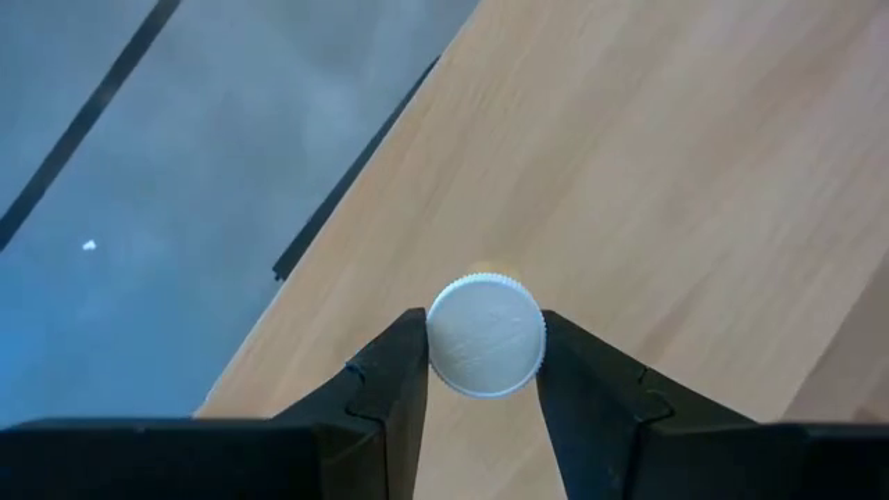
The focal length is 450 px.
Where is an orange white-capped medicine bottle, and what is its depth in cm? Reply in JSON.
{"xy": [485, 334], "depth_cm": 9.7}
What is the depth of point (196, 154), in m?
1.331
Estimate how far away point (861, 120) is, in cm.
17.7
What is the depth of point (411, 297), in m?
0.195
